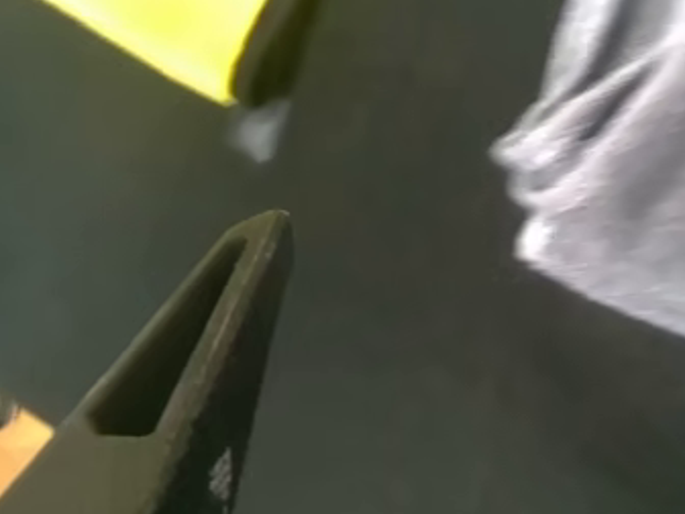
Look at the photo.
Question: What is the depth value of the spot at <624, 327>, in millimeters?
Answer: 186

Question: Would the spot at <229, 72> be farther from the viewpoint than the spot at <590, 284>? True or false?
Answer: True

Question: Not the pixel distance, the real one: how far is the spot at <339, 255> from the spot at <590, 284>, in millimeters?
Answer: 87

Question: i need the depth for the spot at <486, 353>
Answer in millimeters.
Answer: 209

